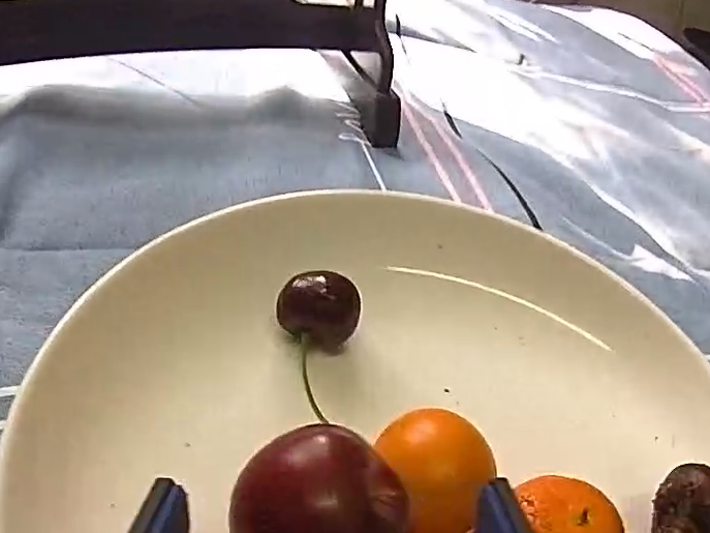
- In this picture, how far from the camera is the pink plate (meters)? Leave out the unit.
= no pink plate visible
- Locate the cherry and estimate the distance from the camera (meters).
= <319, 309>, 0.223 metres
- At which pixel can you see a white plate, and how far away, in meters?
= <545, 320>, 0.252 metres
